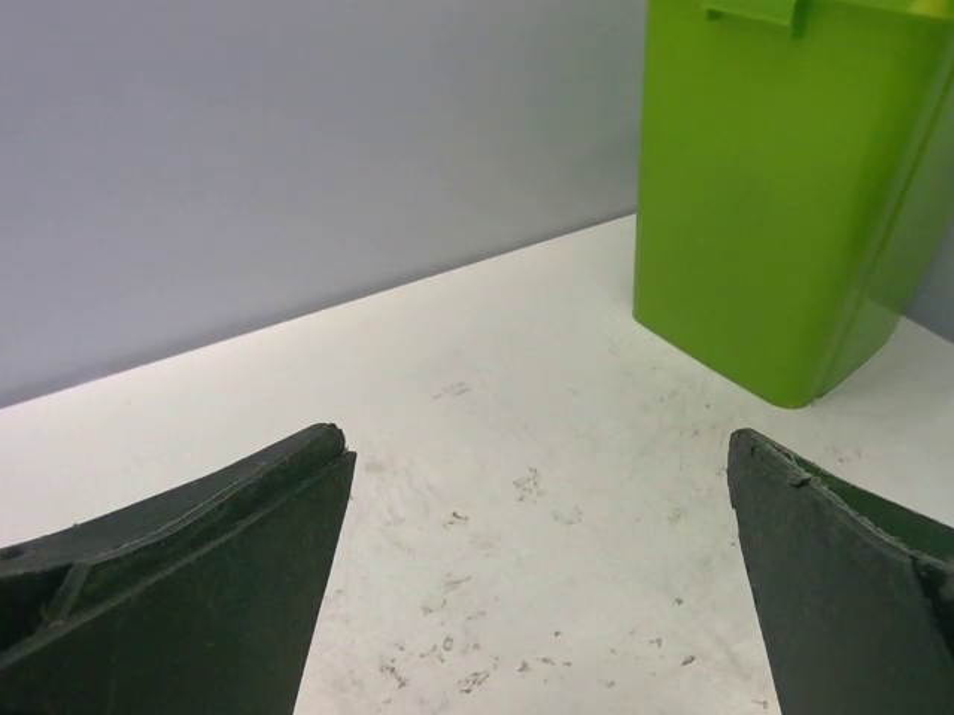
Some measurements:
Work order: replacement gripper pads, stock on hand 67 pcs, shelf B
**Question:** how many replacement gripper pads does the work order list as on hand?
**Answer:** The work order lists 67 pcs on hand.

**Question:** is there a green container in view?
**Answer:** Yes, at the upper right

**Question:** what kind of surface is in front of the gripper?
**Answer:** White, scuffed flat surface

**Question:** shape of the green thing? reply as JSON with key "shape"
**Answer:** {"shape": "tapered box with rounded corners"}

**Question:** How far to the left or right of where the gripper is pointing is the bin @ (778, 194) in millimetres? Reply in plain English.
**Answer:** The off-center distance of the bin @ (778, 194) from the gripper centerline is 181 millimetres right.

